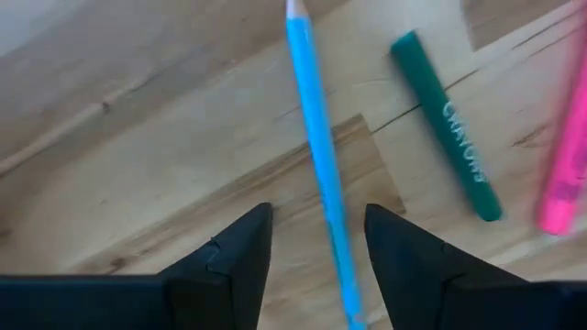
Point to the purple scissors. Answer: The camera can't see the purple scissors from here.
Do you have the green crayon in sight? Reply YES or NO. Answer: YES
The blue pencil — depth? Reply in plain English. Answer: About 9.8 centimetres.
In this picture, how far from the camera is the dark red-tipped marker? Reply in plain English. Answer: The camera can't see the dark red-tipped marker from here.
